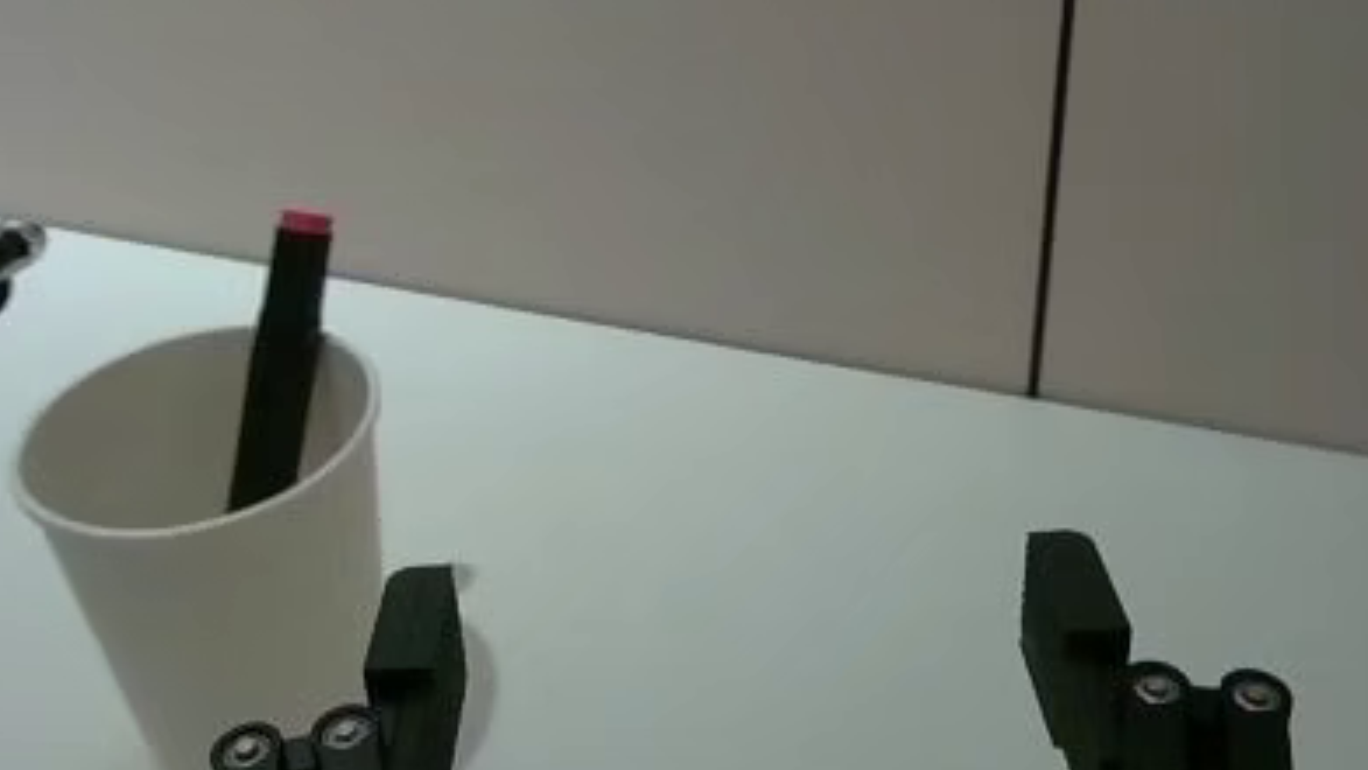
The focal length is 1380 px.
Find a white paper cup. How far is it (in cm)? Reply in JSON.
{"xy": [232, 621], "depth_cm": 32.8}
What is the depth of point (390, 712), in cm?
14.9
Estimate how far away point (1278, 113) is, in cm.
44.8
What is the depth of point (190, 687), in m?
0.339
